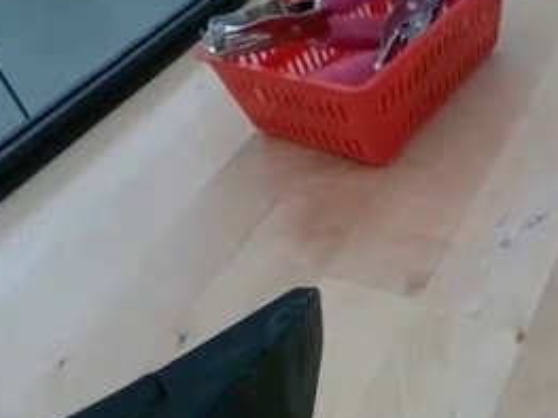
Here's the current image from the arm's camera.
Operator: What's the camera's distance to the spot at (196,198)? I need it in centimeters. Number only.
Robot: 36.7
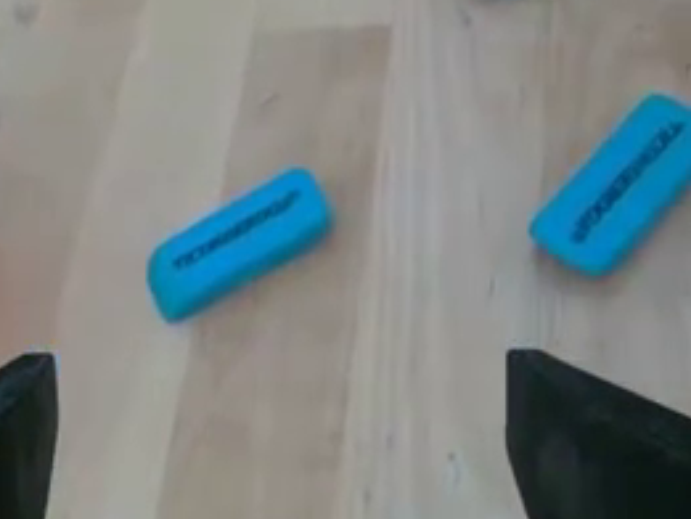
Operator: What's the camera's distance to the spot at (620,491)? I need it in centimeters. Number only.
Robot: 8.8
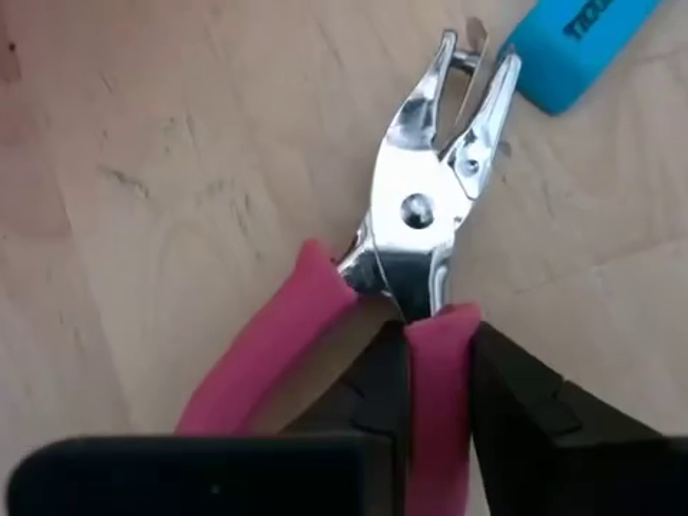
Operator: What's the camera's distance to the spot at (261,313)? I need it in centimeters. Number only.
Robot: 9.3
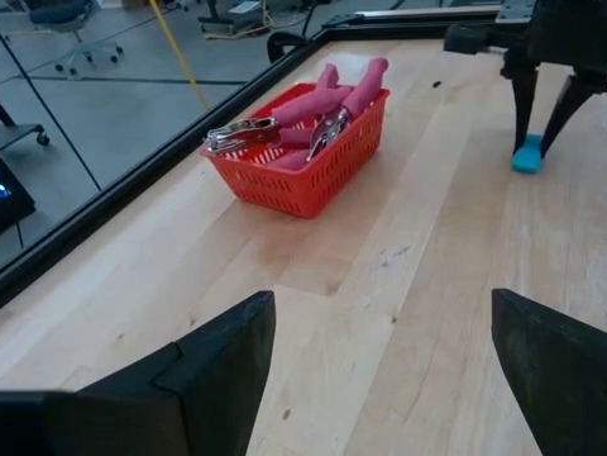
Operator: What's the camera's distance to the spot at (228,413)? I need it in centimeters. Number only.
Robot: 7.7
